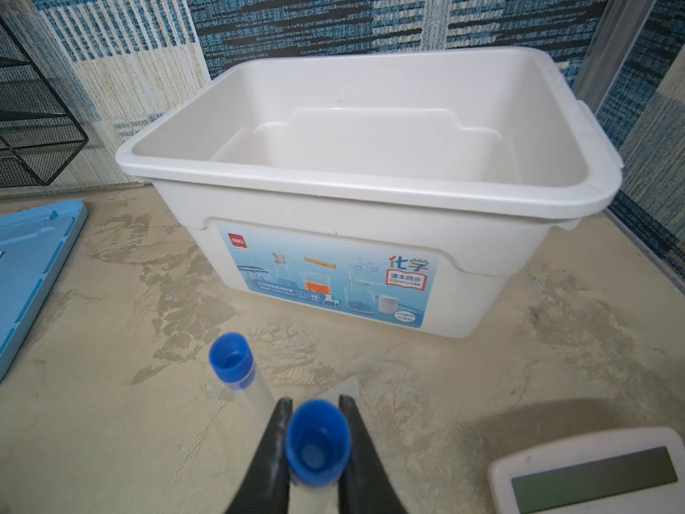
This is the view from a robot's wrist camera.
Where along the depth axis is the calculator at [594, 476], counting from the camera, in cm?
18.9
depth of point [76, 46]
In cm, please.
39.2
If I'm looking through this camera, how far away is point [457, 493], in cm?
21.3
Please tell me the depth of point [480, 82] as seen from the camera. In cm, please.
30.7
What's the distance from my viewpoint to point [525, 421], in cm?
24.2
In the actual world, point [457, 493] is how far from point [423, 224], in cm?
17.9
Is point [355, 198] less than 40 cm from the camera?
yes
